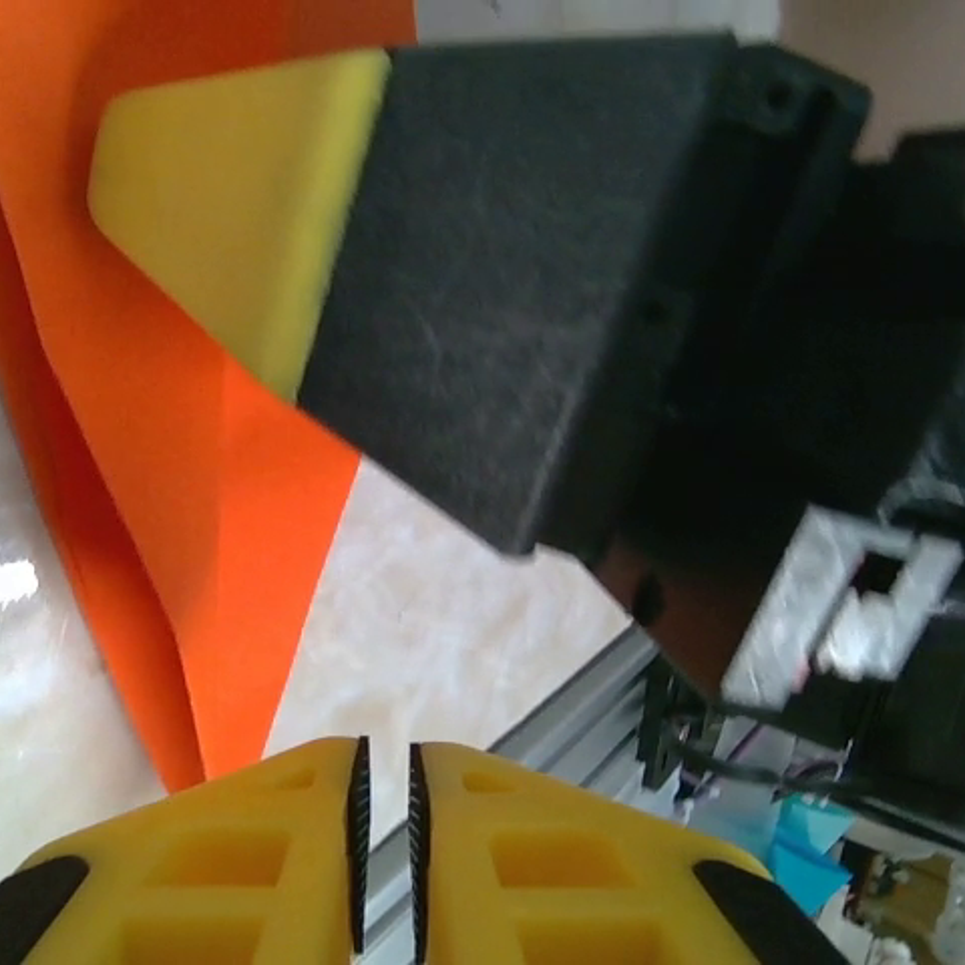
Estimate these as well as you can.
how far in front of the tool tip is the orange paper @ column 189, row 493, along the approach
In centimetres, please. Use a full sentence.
To be level with the orange paper @ column 189, row 493, the gripper must still advance 4.6 centimetres.

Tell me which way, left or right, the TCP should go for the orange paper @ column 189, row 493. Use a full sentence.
Relative to my fingers, the orange paper @ column 189, row 493 is on my left.

